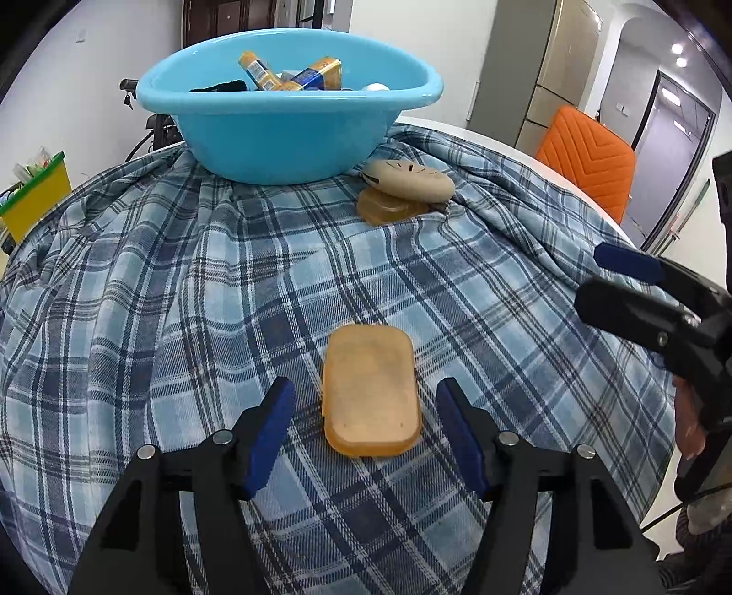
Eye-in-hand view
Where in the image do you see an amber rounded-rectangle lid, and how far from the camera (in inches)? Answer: (369,388), 4 inches
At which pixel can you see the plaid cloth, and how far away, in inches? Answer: (183,298), 5 inches
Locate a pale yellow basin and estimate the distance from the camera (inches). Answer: I can't answer that: there isn't a pale yellow basin in the photo.
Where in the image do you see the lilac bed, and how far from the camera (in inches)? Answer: I can't see the lilac bed here.
